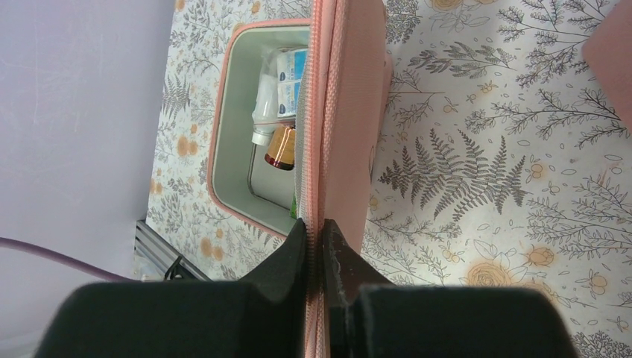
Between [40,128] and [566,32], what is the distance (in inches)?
32.77

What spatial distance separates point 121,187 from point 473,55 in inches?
30.93

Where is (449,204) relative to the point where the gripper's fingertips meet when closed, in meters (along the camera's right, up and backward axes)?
(0.144, -0.006, -0.204)

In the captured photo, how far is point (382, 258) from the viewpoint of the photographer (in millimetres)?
404

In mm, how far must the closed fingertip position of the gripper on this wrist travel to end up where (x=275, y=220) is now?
315

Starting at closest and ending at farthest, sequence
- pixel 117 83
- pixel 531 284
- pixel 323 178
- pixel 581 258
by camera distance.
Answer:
pixel 323 178, pixel 581 258, pixel 531 284, pixel 117 83

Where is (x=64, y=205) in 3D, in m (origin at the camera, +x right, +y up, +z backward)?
(-0.550, -0.049, -0.689)

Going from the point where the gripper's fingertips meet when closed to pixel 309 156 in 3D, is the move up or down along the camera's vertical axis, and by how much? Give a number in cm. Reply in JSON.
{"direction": "up", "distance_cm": 2.8}

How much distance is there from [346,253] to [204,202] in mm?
588

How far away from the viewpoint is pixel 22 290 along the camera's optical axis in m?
0.678

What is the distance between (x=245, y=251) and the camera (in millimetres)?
564

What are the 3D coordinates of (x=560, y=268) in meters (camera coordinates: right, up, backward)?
(0.223, -0.079, -0.294)

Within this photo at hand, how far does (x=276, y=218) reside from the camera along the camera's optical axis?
0.460 m

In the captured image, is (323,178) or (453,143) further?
(453,143)

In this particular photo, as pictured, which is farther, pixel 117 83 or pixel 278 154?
pixel 117 83

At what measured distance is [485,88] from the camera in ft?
1.079

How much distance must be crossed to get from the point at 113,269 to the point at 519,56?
3.110ft

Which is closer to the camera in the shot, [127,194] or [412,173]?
[412,173]

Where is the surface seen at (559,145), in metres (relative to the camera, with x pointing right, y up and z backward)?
(0.220, 0.034, -0.293)

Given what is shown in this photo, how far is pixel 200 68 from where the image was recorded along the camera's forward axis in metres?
0.635

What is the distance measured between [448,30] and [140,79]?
66.9 centimetres

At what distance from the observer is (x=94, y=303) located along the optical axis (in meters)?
0.032

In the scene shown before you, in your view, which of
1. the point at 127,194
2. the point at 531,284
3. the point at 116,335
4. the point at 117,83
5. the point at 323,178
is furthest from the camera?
the point at 127,194

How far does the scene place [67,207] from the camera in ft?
2.276

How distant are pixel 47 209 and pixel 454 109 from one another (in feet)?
2.604

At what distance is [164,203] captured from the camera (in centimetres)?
73.7

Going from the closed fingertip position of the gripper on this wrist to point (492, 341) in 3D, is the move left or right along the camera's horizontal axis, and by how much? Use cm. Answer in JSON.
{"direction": "right", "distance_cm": 1.7}
